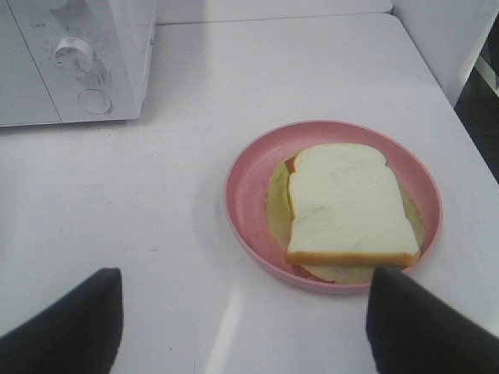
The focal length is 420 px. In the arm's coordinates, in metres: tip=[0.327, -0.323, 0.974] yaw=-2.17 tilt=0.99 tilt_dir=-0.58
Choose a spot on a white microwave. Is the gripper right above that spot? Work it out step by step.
White microwave: pixel (58, 61)
Where the gripper would land: below the picture
Error right in the picture: about -0.187 m
Error up in the picture: about 0.309 m
Picture right, in the arm's axes = (cos(yaw), sin(yaw)) = (cos(-2.17), sin(-2.17)) = (-0.564, -0.826)
Picture up, in the arm's axes = (-sin(yaw), cos(yaw)) = (0.826, -0.564)
Move = error right * picture right + error up * picture up = -0.187 * (-0.564, -0.826) + 0.309 * (0.826, -0.564) = (0.361, -0.020) m
New position = tip + move = (0.327, -0.323) + (0.361, -0.020) = (0.688, -0.343) m
Distance to move = sqrt(0.361^2 + (-0.020)^2) = 0.362 m
Lined up (within 0.02 m)? 0.362 >= 0.02, so no
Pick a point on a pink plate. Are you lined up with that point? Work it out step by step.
Pink plate: pixel (247, 182)
Where the gripper would land: below the picture
Error right in the picture: about 0.001 m
Error up in the picture: about 0.226 m
Picture right, in the arm's axes = (cos(yaw), sin(yaw)) = (cos(-2.17), sin(-2.17)) = (-0.564, -0.826)
Picture up, in the arm's axes = (-sin(yaw), cos(yaw)) = (0.826, -0.564)
Move = error right * picture right + error up * picture up = 0.001 * (-0.564, -0.826) + 0.226 * (0.826, -0.564) = (0.186, -0.128) m
New position = tip + move = (0.327, -0.323) + (0.186, -0.128) = (0.513, -0.451) m
Distance to move = sqrt(0.186^2 + (-0.128)^2) = 0.226 m
Lined up (within 0.02 m)? 0.226 >= 0.02, so no
